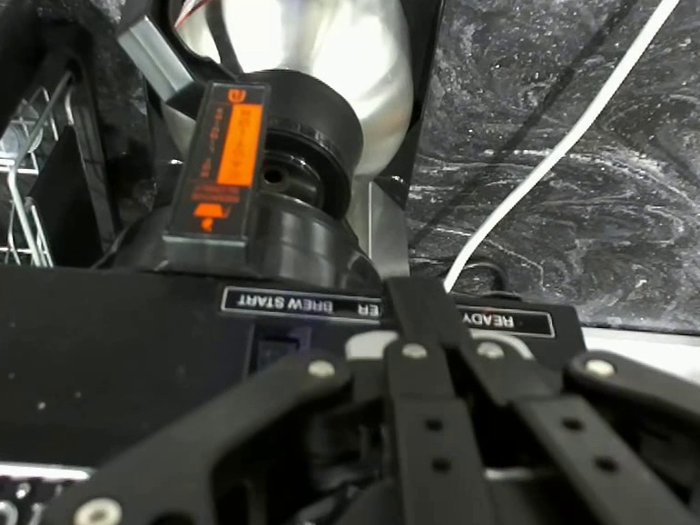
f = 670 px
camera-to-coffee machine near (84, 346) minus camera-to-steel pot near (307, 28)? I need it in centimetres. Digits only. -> -21.6
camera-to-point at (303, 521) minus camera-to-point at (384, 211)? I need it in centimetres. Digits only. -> -44.3
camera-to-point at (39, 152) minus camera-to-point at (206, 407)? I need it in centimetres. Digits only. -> 34.8
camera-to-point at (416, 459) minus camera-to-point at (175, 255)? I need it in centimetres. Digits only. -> -10.1
